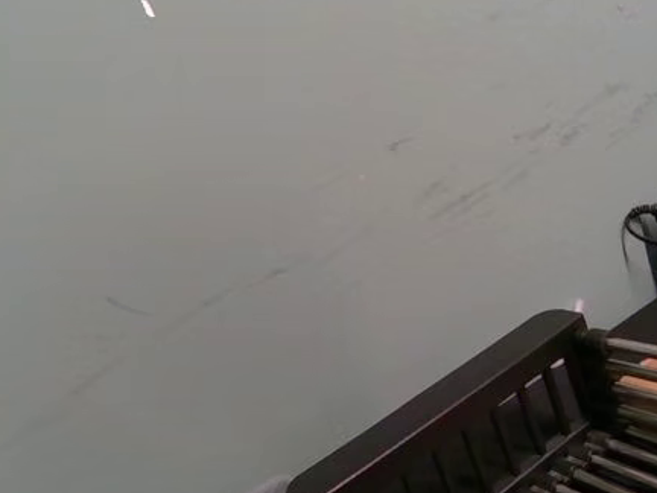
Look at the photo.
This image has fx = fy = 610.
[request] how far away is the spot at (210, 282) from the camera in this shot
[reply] approx. 41.8 cm
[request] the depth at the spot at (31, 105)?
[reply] approx. 34.6 cm
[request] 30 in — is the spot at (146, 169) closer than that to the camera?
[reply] yep
